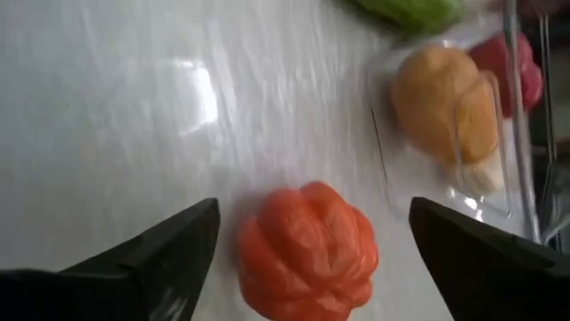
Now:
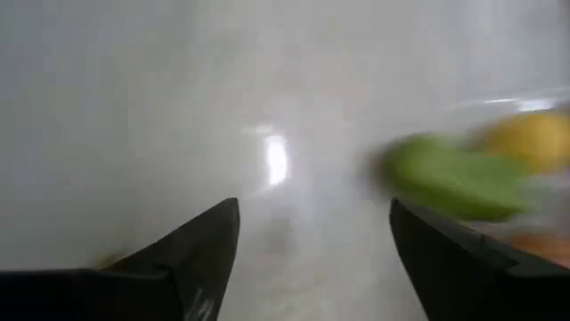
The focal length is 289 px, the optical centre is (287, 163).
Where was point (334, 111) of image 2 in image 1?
out of view
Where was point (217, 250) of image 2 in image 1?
on the gripper
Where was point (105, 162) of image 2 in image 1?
out of view
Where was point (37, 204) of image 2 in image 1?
out of view
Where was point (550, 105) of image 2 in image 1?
out of view
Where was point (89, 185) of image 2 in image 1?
out of view
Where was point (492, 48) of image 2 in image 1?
out of view
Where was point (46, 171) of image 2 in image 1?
out of view
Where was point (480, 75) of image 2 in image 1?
out of view
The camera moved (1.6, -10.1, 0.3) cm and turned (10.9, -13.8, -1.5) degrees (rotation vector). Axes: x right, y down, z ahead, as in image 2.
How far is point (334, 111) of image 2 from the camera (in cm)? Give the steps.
Same point in image 1: out of view, so can't triangulate
Depth ~ 21.4 cm
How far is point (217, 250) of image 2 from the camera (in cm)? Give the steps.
Same point in image 1: it moves with the camera, so can't triangulate
Depth ~ 8.1 cm
